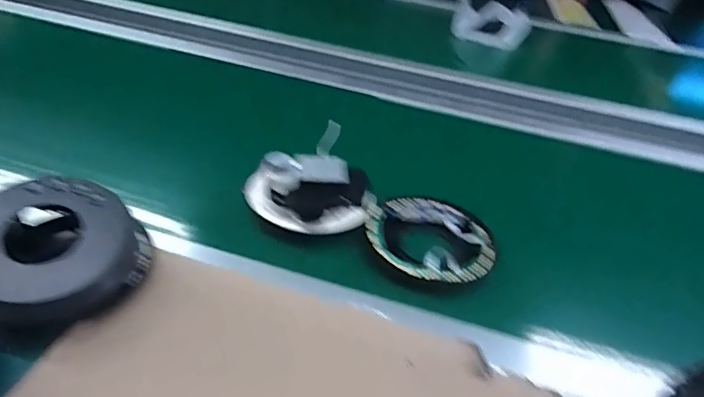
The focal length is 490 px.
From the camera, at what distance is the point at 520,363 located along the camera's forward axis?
0.413m

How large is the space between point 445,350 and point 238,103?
2.342 ft

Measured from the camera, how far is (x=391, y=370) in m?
0.388

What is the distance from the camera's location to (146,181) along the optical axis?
106.8cm

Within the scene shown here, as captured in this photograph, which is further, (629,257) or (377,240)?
(629,257)

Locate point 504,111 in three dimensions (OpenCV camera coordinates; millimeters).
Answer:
(258, -147, 834)

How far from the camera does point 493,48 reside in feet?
3.530

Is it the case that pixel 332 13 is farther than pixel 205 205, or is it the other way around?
pixel 332 13

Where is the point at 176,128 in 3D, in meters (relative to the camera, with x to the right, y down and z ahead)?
(-0.357, -0.141, 1.002)

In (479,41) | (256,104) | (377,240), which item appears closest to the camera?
(377,240)

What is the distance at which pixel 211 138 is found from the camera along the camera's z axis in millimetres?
1025

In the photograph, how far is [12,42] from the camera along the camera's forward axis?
0.838 m

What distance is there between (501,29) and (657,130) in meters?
0.400

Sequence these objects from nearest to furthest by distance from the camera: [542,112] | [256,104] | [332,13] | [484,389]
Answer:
[484,389] → [542,112] → [256,104] → [332,13]

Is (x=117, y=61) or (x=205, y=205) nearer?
(x=117, y=61)

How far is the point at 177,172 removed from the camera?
107.5 centimetres

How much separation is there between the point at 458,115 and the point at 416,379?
488mm

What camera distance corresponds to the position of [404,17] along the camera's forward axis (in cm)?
126.0

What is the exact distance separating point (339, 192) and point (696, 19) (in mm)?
1356

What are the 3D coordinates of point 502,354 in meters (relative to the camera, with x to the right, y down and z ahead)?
(0.128, 0.132, 0.419)

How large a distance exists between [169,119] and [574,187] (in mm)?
773

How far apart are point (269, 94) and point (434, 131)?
1.100 ft

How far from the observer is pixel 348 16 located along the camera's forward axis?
137.0 centimetres
